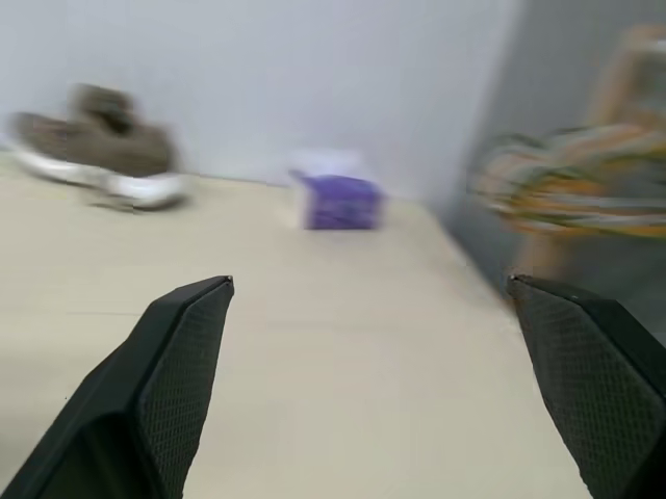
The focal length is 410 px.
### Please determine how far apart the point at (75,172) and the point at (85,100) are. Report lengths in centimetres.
approx. 9.7 cm

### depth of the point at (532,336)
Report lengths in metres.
approx. 0.094 m

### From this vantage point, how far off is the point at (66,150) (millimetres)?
approx. 554 mm

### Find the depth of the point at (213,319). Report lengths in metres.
approx. 0.090 m

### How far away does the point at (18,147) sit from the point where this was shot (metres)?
approx. 0.571 m

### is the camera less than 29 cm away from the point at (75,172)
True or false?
false

